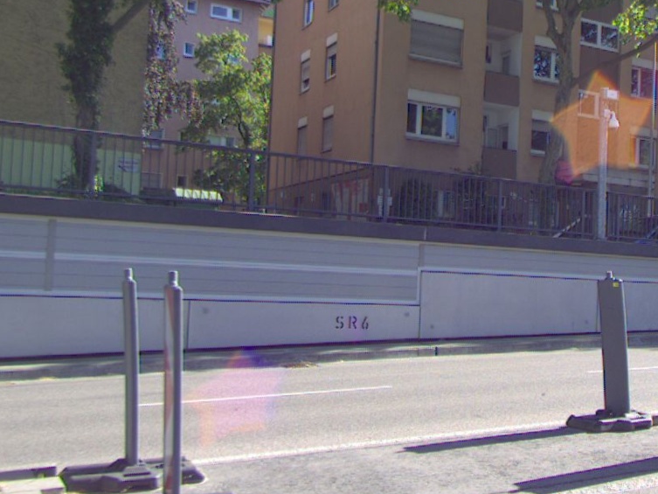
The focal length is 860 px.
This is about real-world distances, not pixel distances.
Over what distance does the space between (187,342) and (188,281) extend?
3.00 feet

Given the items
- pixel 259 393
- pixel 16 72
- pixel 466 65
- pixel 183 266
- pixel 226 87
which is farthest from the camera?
pixel 226 87

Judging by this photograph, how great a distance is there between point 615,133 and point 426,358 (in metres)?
24.1

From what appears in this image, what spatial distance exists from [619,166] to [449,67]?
290 inches

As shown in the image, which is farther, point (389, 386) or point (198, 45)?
point (198, 45)

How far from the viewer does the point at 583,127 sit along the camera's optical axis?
3329cm

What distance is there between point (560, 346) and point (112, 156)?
54.5 feet

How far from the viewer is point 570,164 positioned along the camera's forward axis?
31.0 metres

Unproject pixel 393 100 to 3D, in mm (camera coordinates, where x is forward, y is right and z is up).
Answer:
(30120, 2325, 4927)

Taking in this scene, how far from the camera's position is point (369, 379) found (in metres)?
10.4

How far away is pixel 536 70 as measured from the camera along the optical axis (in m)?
32.4

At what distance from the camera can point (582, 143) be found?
33234 mm

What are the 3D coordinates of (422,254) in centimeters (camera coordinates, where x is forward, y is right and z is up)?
(1518, 168, -14)

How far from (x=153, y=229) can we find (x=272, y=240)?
184 centimetres

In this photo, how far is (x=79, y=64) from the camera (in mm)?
21035

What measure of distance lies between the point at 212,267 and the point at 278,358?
1780mm

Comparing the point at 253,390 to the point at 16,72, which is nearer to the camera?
the point at 253,390

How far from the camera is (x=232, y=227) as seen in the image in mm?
13929

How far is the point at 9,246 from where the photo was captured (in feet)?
41.9

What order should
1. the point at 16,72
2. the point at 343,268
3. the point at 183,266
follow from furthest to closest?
the point at 16,72, the point at 343,268, the point at 183,266

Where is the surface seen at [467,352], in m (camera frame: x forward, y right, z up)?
(13.55, 2.21, -1.62)

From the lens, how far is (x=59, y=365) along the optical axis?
486 inches
